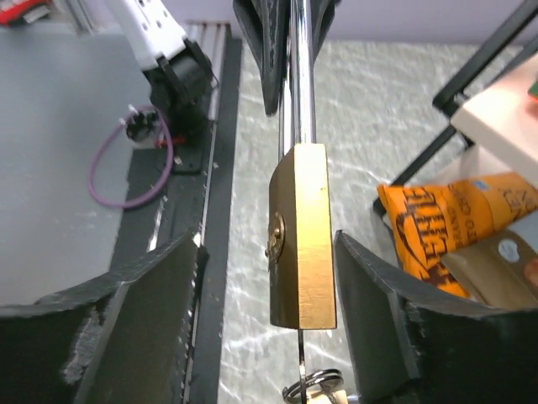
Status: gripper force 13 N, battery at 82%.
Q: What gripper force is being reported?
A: The reported gripper force is 13 N.
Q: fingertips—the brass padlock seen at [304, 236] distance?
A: About 6.6 centimetres.
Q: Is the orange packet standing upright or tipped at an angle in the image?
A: Tipped at an angle
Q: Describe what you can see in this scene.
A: A brass padlock with a long metal shackle hangs in the middle of the view, between two dark gripper fingers, with a key ring below it. On the left is a grey surface with a white and black device that has a purple cable. On the right, an orange packet and a brown one sit near a pale shelf with black supports, with a light mottled surface behind.
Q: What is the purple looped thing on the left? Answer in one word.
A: Cable
